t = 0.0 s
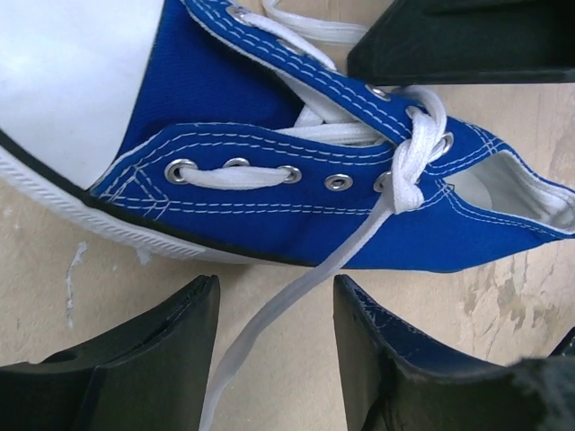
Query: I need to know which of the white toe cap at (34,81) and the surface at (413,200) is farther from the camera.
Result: the surface at (413,200)
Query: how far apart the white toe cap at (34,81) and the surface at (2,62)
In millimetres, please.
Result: 7 millimeters
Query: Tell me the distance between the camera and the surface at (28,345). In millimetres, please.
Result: 131 millimeters
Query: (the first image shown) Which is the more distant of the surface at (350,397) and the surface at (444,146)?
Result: the surface at (444,146)
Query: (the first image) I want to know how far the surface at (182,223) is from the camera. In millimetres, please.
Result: 127 millimeters
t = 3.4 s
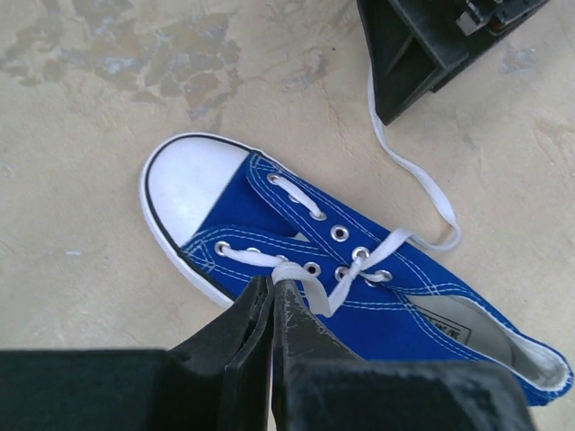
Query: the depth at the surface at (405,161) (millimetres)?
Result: 274 millimeters
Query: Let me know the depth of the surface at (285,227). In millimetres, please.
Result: 218 millimeters
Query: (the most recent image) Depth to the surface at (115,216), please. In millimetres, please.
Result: 258 millimeters
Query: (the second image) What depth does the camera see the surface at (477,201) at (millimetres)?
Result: 270 millimeters
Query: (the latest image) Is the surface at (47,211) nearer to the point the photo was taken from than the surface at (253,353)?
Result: no
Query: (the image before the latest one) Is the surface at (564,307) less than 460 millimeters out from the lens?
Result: yes
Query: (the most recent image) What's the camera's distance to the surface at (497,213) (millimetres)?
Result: 269 millimeters
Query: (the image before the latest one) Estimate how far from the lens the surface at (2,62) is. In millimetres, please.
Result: 96 millimeters
